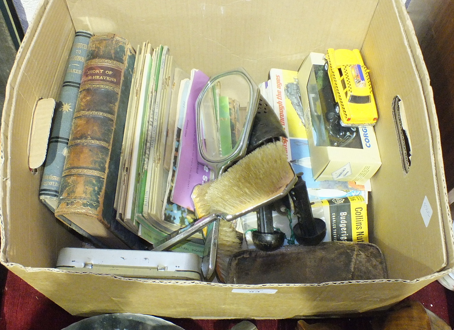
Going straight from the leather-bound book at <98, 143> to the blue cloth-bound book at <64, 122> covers 5.2 cm.
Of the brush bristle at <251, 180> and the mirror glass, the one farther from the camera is the mirror glass.
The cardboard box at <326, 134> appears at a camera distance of 47.3 cm.
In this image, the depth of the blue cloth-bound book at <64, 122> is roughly 43.9 cm.
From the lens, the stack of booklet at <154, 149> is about 44.4 cm away.
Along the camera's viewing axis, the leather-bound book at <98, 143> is 41.6 cm out.
